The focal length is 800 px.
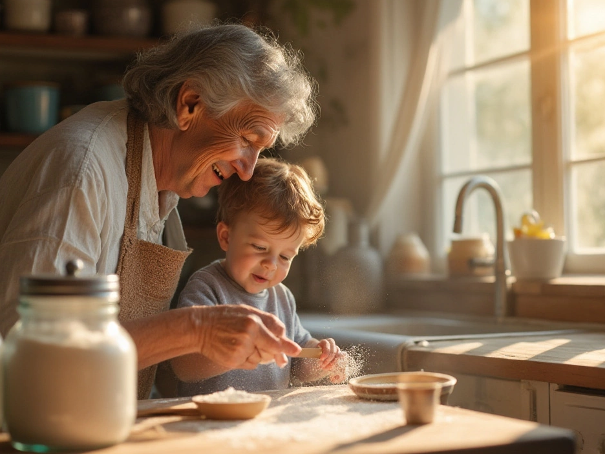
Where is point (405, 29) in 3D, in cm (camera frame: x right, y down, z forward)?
(43, -81, 328)

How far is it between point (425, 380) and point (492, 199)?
1.35m

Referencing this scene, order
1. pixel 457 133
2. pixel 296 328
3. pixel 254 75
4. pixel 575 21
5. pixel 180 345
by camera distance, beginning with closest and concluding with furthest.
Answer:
pixel 180 345 < pixel 254 75 < pixel 296 328 < pixel 575 21 < pixel 457 133

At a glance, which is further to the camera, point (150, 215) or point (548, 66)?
point (548, 66)

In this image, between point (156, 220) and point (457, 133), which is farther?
point (457, 133)

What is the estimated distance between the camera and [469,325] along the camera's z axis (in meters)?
2.55

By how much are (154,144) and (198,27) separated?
0.91 feet

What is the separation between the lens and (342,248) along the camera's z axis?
306cm

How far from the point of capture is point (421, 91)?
3.06 metres

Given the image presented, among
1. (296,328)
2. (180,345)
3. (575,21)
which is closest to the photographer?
(180,345)

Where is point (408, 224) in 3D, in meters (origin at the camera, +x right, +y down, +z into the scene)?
(0.44, -0.01, 3.31)

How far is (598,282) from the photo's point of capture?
2250 mm

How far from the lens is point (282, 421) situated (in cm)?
107

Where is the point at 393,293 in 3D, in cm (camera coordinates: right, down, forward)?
(35, 26, 307)

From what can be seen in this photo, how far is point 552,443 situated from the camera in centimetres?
95

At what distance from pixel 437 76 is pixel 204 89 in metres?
1.79

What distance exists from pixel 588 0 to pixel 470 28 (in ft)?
2.02

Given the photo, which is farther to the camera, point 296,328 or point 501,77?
point 501,77

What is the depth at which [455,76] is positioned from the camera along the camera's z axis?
3200 mm

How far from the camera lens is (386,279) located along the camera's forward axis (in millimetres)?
3088

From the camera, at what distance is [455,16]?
3.07 metres

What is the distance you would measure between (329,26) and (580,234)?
4.90 ft

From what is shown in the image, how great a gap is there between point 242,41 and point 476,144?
171cm
